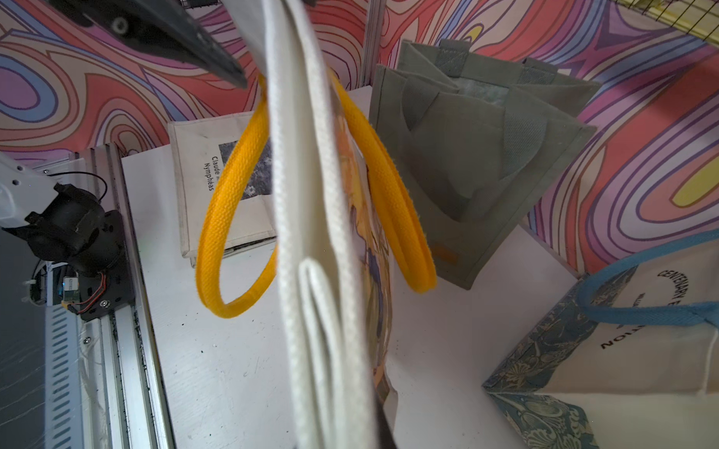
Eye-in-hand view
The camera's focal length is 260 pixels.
- What depth would a depth sensor at the camera report for the surface at column 171, row 289? In cm, please. Return JSON.
- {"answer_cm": 42.8}
- Which is farther from the spot the photo was taken from, the surface at column 98, row 414 or the surface at column 56, row 309? Return JSON.
- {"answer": "surface at column 56, row 309"}
- What's the range from the camera to the surface at column 43, row 407? In cm, please. Return JSON.
- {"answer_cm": 32.4}
- Okay, the surface at column 572, row 196 versus the surface at column 57, row 225: which one's closer to the camera? Return JSON.
- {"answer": "surface at column 57, row 225"}
- Please verify whether the lens is less than 89 cm from the surface at column 455, row 446. Return JSON.
- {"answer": true}
